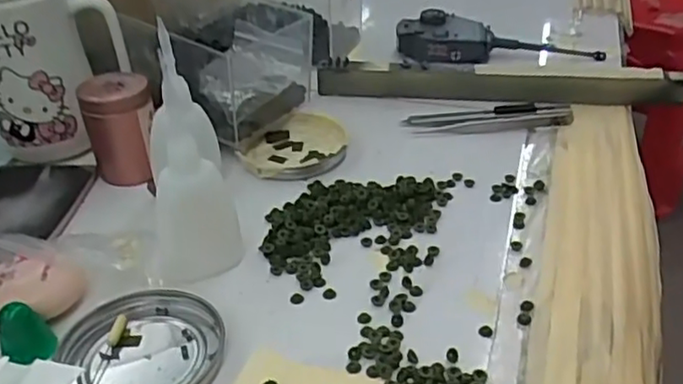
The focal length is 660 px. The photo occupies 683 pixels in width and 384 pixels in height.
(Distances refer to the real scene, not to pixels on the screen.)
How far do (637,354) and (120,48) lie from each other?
1.266ft

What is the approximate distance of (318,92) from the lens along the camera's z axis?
1.854 feet

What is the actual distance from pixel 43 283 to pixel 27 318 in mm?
25

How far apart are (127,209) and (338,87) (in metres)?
0.208

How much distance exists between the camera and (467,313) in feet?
1.135

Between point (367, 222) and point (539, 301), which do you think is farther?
point (367, 222)

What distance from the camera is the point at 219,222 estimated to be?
0.374 metres

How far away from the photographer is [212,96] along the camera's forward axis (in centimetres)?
46.7

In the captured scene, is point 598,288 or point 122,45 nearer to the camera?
point 598,288

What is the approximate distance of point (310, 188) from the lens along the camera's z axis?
0.444 meters

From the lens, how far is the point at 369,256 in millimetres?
388

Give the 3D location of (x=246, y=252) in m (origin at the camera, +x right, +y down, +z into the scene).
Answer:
(-0.055, 0.036, 0.389)

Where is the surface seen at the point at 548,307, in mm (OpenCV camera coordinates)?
(108, 60, 338)

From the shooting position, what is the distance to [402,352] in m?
0.323

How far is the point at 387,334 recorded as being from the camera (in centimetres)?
33.3

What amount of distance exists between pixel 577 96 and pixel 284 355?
33.2 centimetres

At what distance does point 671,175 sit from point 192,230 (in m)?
1.514

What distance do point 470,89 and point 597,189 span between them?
0.146 metres

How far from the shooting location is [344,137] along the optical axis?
0.494 meters

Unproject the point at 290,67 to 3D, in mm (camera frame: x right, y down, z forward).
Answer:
(-39, -94, 507)

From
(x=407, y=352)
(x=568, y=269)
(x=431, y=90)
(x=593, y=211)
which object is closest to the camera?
(x=407, y=352)

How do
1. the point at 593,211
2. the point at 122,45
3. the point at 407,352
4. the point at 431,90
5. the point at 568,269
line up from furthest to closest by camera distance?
the point at 431,90
the point at 122,45
the point at 593,211
the point at 568,269
the point at 407,352

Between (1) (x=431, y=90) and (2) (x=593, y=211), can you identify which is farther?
(1) (x=431, y=90)
